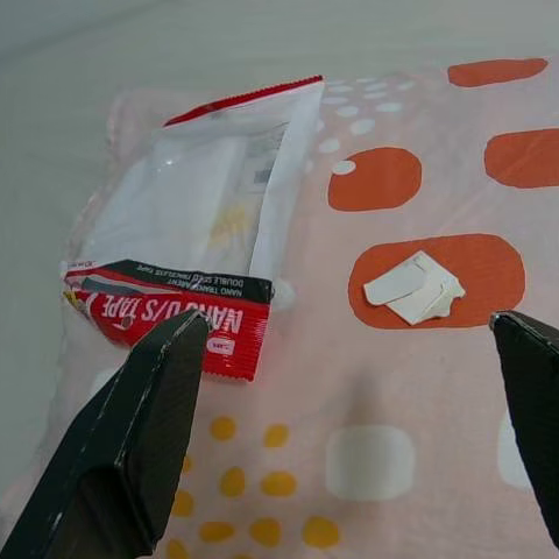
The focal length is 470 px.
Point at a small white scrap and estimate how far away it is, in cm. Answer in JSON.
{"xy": [418, 288], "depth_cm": 21.6}
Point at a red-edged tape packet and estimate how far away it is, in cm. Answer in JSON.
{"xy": [126, 296], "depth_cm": 23.0}
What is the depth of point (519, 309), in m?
0.20
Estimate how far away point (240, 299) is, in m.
0.22
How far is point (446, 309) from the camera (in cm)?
20.8
